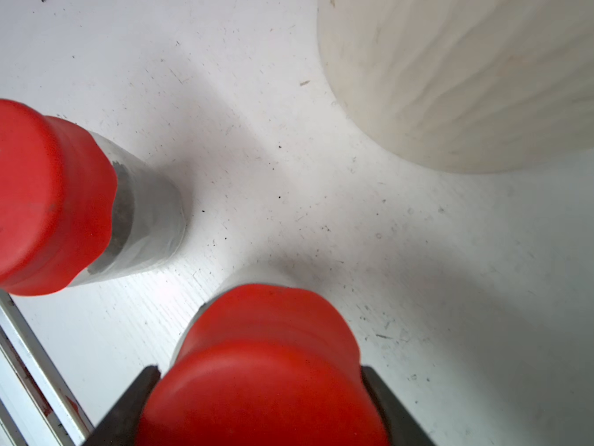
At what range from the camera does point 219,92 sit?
233 millimetres

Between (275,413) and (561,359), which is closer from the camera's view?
(275,413)

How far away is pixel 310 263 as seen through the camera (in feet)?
0.749

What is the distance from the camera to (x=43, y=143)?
0.091m

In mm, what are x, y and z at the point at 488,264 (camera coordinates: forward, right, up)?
(236, 133, -27)

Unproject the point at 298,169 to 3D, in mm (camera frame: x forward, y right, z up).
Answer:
(233, -1, 39)

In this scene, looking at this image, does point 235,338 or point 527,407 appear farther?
point 527,407

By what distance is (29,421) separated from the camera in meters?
0.207

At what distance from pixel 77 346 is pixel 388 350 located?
23.6cm

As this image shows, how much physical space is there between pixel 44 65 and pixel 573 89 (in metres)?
0.342

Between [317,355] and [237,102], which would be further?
[237,102]

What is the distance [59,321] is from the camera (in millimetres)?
214

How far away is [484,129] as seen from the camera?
6.21 inches

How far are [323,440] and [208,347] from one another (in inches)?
1.27

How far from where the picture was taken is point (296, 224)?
23.0cm

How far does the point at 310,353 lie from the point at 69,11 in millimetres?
328

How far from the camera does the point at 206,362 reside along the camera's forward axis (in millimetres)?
70

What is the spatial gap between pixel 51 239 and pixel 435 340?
238 mm

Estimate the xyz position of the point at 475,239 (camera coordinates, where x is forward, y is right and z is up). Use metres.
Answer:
(0.237, 0.126, -0.010)

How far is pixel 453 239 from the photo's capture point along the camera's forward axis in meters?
0.236

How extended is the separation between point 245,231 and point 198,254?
0.041 m
